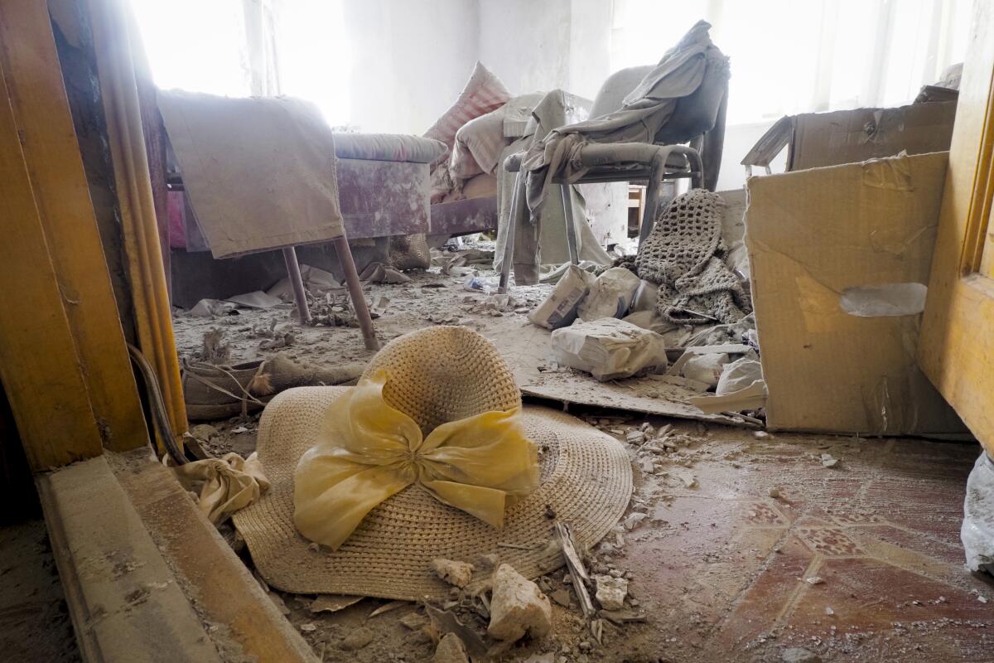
- What is the depth value of the folded cloth on chair at [623, 120] in mm? A rough figure will do. Just the number.
= 1698
- Out of the straw sun hat and the yellow ribbon bow, which has the greater longest dimension?
= straw sun hat
- Say the depth of the straw sun hat. [mm] A rough figure will do. Just the number.
= 688
